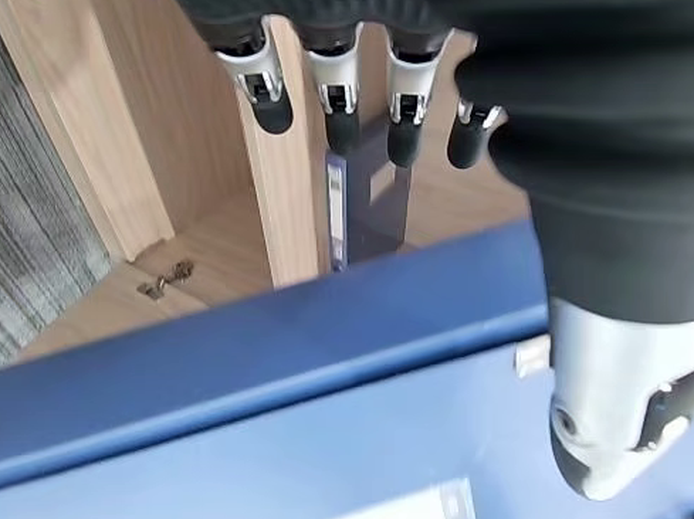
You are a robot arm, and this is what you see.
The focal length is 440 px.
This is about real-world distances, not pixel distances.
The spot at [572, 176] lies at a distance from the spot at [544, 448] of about 142 millimetres.
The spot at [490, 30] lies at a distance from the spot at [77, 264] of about 976 millimetres.
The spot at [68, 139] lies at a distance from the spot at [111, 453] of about 741 millimetres.
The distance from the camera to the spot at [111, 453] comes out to 131 millimetres.
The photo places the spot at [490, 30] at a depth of 58 millimetres.
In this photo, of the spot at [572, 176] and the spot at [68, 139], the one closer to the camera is the spot at [572, 176].
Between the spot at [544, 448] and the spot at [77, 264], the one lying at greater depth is the spot at [77, 264].
